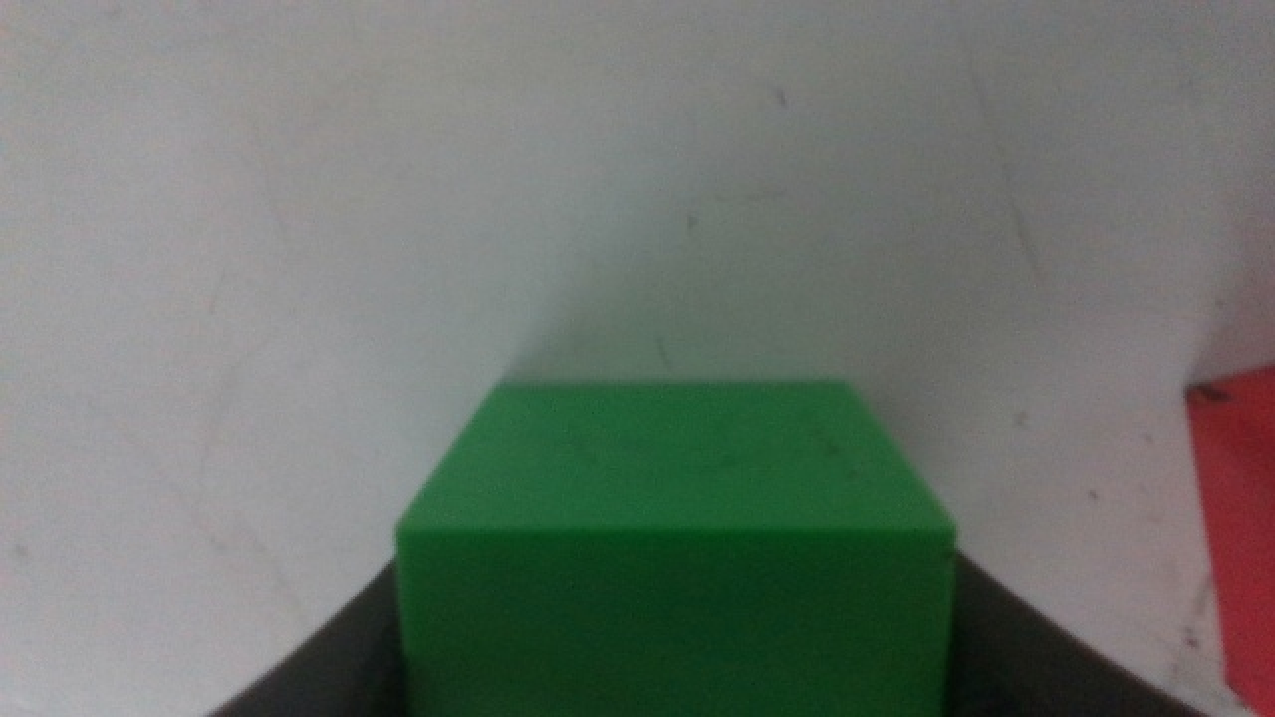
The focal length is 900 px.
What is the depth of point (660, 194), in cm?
12.1
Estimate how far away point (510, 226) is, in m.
0.123
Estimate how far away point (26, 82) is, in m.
0.122
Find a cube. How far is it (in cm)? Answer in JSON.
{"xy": [674, 542], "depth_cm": 8.5}
